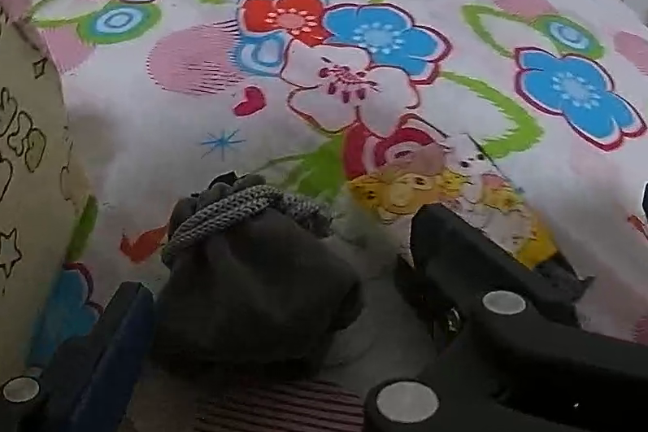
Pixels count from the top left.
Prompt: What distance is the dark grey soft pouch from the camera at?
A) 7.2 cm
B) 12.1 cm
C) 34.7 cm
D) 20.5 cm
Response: B

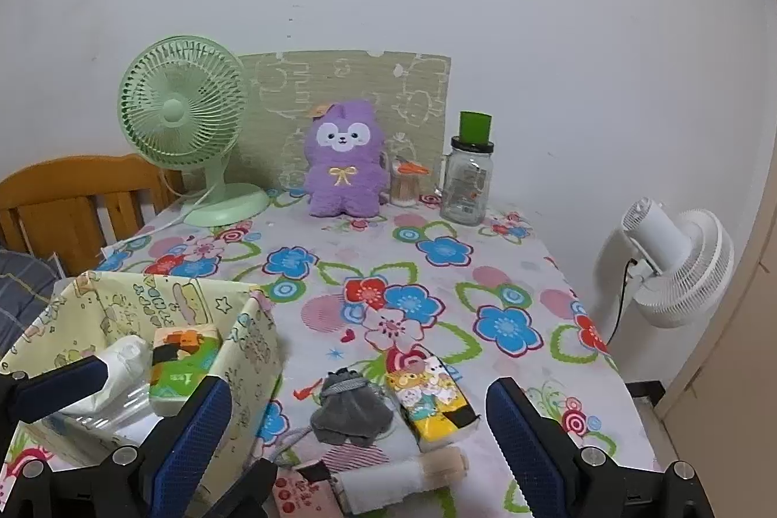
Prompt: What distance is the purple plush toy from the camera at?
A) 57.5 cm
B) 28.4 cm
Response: A

